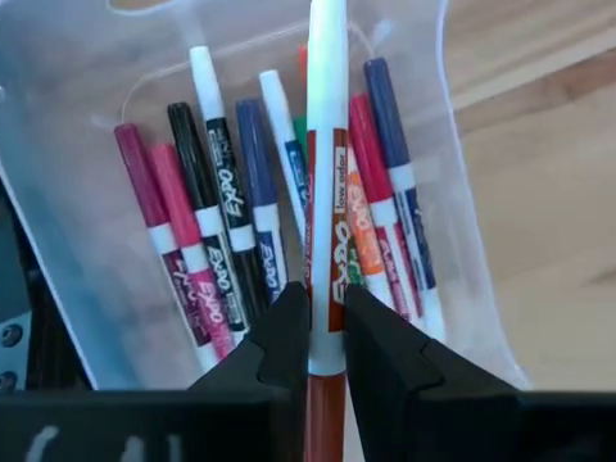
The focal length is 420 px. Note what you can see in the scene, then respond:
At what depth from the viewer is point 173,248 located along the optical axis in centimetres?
19.1

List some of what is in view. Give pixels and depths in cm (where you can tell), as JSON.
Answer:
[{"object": "white-barrelled red marker", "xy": [325, 180], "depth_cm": 8.9}, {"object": "clear rectangular plastic bin", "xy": [46, 193]}]

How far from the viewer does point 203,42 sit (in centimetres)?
18.5

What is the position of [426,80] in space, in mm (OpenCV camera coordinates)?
(54, -69, 192)

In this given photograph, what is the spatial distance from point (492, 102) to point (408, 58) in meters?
0.044

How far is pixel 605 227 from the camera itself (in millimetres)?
209

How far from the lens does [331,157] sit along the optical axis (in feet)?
0.293

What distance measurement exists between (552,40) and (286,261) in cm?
15.6

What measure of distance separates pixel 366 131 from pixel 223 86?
0.224 feet

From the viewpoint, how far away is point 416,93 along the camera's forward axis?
0.193 meters

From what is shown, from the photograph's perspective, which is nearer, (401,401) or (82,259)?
(401,401)

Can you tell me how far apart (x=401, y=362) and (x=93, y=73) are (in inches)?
7.44

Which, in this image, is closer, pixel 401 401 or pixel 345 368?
pixel 401 401

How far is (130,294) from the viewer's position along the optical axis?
205 mm

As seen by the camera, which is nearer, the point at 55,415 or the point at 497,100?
the point at 55,415

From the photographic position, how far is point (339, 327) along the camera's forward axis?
0.304ft

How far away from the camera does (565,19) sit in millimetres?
188

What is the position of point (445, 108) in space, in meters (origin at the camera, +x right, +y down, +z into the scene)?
(0.064, -0.057, 0.195)
